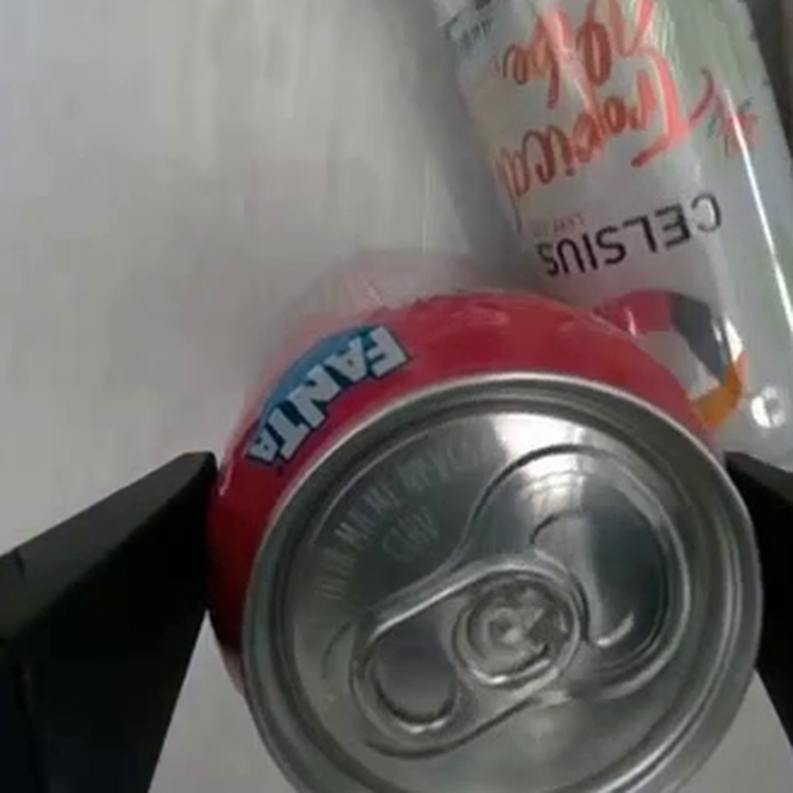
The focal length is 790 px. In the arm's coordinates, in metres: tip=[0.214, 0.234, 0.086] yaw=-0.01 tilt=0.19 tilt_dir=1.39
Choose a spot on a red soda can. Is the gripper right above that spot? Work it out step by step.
Red soda can: at (487, 564)
Spot straight below the gripper: (473, 494)
Offset right in the image ~ -0.002 m
Offset up in the image ~ 0.003 m
Image right, in the arm's axes = (cos(yaw), sin(yaw)) = (cos(-0.01), sin(-0.01)) = (1.000, -0.010)
Image up, in the arm's axes = (-sin(yaw), cos(yaw)) = (0.010, 1.000)
Move = offset right * image right + offset up * image up = -0.002 * (1.000, -0.010) + 0.003 * (0.010, 1.000) = (-0.002, 0.003) m
Target = tip + move = (0.214, 0.234) + (-0.002, 0.003) = (0.212, 0.237) m
Length of the move = sqrt((-0.002)**2 + 0.003**2) = 0.004 m
Lined up (within 0.02 m)? 0.004 < 0.02, so yes
